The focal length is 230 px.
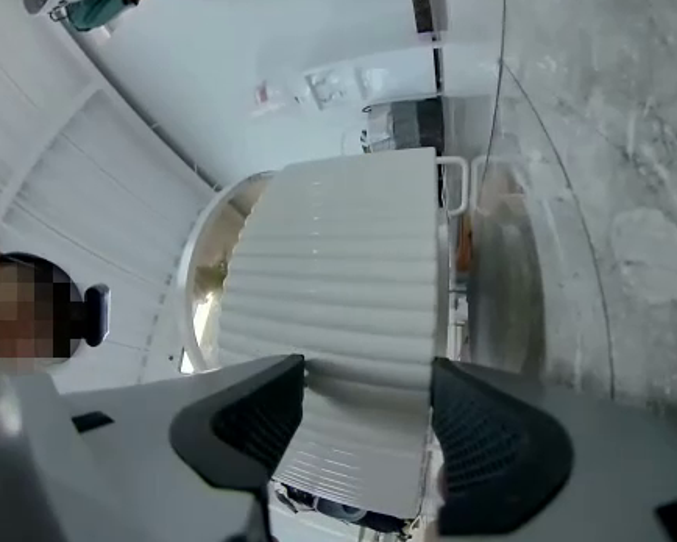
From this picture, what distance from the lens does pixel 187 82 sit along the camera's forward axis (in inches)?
63.73

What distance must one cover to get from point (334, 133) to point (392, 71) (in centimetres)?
98.6

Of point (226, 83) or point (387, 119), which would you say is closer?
point (387, 119)

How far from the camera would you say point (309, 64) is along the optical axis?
52.65 inches

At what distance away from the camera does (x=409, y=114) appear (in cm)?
91.3

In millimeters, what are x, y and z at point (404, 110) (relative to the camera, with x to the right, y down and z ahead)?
(294, -748, 922)

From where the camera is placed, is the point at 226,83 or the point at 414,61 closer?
the point at 414,61

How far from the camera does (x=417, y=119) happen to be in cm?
90.5

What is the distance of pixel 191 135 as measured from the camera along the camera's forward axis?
222.8 centimetres

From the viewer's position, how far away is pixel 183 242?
100.16 inches

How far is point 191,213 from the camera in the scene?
8.432 feet

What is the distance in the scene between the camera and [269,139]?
7.143 ft

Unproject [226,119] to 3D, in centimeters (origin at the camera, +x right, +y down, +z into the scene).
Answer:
(-116.2, -146.9, 201.3)

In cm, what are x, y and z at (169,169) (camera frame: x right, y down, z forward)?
(-189.4, -105.0, 222.1)

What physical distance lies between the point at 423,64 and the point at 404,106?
0.324m

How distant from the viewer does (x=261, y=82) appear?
1.562 metres

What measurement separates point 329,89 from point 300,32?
47.5 cm

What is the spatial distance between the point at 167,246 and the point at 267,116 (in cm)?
174.4

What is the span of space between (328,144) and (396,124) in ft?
4.289

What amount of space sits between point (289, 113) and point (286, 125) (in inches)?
6.05
